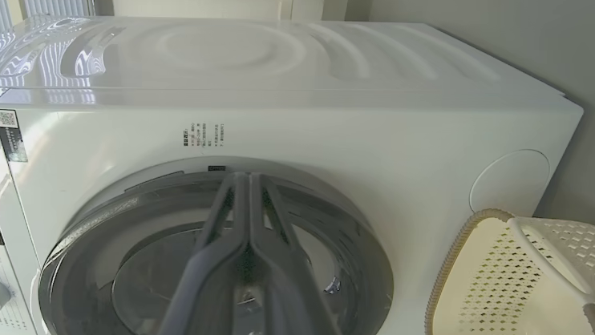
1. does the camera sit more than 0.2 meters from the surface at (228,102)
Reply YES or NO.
YES
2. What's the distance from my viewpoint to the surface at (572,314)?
The camera is 0.559 meters from the surface at (572,314).
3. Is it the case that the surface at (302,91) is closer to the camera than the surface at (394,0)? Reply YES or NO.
YES
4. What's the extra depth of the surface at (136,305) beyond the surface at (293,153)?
The gap is 0.109 meters.
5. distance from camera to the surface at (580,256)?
0.432 meters from the camera.
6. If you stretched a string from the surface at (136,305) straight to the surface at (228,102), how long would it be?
roughly 0.349 meters
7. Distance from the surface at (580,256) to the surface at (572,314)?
0.173 meters or so.
